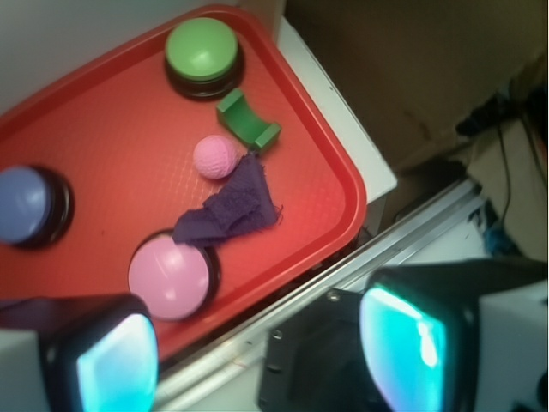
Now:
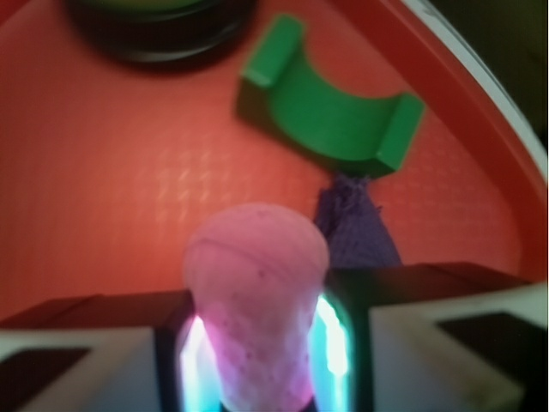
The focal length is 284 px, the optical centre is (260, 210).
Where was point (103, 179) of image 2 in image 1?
[163, 134]
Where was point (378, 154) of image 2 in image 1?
[256, 141]
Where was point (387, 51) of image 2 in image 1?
[290, 105]
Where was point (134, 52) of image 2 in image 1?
[185, 91]
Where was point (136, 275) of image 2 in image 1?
[166, 171]
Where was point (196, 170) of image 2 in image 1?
[197, 138]
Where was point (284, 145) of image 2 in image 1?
[233, 135]
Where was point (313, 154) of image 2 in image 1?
[241, 140]
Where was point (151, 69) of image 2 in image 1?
[190, 98]
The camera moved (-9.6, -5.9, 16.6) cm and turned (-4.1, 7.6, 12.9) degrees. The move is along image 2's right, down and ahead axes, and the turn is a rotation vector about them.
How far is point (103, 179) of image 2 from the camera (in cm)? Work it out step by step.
Match in image 1: (163, 134)
Lens distortion: small
With the camera's turn undone = (163, 134) rotated by (4.1, -7.6, -12.9) degrees = (98, 137)
Parallax in y = 137 - 179 = -42 px
Pixels from centre = 137 - 210 = -73 px
Depth = (focal length × move down - pixels from centre × move ahead) / parallax = (284 × (-5.9) - (-73) × 16.6) / (-42) = (-1675.6 - (-1211.8)) / (-42) = -463.8 / (-42) = 11.0 cm
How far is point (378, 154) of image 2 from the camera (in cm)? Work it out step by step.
Match in image 1: (256, 141)
Lens distortion: small
With the camera's turn undone = (256, 141) rotated by (4.1, -7.6, -12.9) degrees = (200, 125)
Parallax in x = 200 - 378 = -178 px
Pixels from centre = 200 - 260 = -60 px
Depth = (focal length × move right - pixels from centre × move ahead) / parallax = (284 × (-9.6) - (-60) × 16.6) / (-178) = (-2726.4 - (-996)) / (-178) = -1730.4 / (-178) = 9.7 cm
